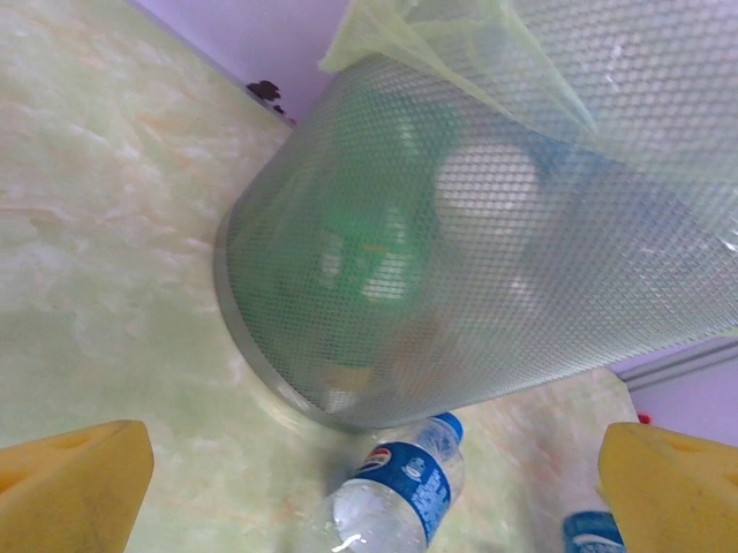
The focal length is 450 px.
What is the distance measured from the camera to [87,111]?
28.1cm

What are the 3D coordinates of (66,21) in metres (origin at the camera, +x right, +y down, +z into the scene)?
(-0.205, -0.173, 0.304)

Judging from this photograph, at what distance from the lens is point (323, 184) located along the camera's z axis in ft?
0.71

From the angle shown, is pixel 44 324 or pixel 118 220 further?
pixel 118 220

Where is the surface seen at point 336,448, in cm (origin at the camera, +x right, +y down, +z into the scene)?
(-2.1, 11.2, 29.3)

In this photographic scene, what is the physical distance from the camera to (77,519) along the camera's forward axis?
0.07 meters

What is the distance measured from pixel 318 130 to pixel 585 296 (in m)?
0.14

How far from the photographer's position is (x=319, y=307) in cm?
23.4

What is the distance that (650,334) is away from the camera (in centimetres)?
19.1

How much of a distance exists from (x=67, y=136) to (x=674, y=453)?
31.7 centimetres

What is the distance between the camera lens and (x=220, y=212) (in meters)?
0.32

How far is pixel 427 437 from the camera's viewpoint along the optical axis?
28.9 cm

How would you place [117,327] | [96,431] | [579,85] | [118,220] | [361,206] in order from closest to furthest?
[96,431]
[579,85]
[361,206]
[117,327]
[118,220]

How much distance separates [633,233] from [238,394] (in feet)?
0.71

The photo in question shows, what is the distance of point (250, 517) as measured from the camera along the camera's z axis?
0.23m

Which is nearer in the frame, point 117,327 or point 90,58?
point 117,327

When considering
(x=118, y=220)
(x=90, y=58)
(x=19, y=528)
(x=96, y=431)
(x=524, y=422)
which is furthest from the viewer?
(x=524, y=422)

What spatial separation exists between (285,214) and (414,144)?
3.50 inches

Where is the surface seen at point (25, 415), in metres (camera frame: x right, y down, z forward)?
(-0.145, 0.059, 0.189)

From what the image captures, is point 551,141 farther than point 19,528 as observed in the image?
Yes

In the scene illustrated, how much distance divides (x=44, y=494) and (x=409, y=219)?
0.494 ft

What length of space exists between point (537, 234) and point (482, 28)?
7.3cm

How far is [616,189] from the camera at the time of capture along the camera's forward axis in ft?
0.47
